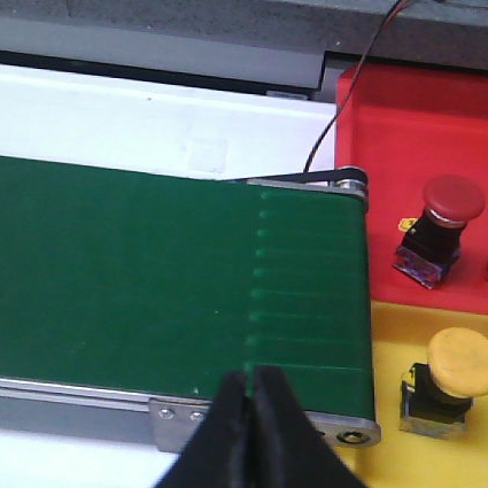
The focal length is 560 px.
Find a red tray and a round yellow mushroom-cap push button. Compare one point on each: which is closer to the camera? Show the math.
Red tray: pixel (415, 124), depth: about 51.5 cm
Round yellow mushroom-cap push button: pixel (465, 365), depth: about 28.5 cm
Comparison: 28.5 < 51.5
Closer to the camera: round yellow mushroom-cap push button
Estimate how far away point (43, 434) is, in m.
0.33
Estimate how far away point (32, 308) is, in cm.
30.0
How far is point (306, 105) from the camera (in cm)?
52.6
